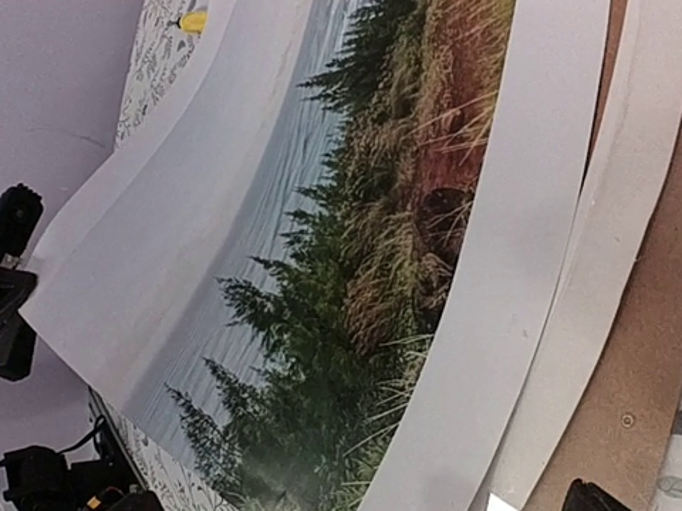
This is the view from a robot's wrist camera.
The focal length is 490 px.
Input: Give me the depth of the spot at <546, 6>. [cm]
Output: Its depth is about 14.1 centimetres.
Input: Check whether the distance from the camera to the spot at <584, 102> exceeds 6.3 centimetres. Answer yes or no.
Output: yes
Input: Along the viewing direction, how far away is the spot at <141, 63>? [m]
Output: I'd estimate 0.531 metres.
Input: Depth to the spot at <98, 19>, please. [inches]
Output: The depth is 23.5 inches.
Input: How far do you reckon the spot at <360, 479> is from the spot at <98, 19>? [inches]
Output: That's roughly 27.8 inches.
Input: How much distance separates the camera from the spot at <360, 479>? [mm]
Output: About 188 millimetres from the camera.
